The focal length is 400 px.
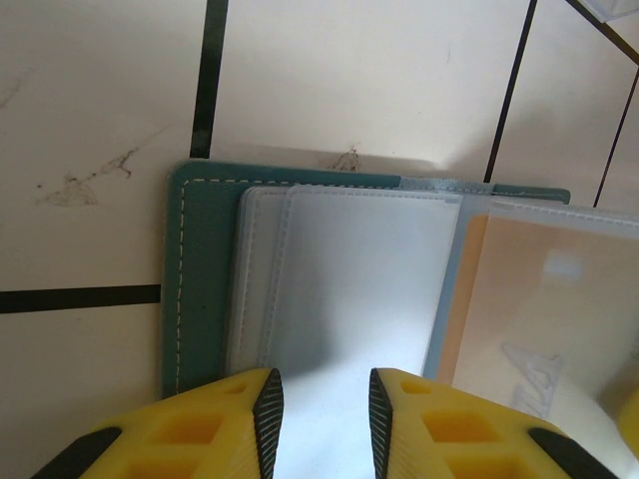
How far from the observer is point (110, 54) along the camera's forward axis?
6.4cm

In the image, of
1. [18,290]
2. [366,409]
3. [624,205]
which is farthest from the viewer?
[624,205]

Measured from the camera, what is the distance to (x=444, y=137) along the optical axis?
116mm

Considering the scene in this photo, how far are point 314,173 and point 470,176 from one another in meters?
0.066

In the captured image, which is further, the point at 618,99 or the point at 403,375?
the point at 618,99

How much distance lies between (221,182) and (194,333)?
1.26 inches

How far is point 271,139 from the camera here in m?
0.084

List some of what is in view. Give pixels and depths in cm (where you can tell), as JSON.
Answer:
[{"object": "teal card holder", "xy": [195, 280], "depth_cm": 7.8}, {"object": "tan credit card", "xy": [539, 310]}]

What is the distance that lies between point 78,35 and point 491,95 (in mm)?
112

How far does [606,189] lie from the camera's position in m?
0.197

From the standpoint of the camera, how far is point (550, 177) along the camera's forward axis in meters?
0.160

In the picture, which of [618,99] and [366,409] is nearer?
[366,409]

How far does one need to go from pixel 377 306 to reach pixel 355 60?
2.40 inches

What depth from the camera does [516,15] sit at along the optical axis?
0.120 m

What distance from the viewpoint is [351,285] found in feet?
0.316

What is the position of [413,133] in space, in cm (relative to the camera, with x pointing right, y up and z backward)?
(2.6, 3.0, -10.8)

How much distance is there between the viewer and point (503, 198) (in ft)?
0.406

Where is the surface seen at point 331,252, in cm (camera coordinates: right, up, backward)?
(0.3, -0.3, -9.0)
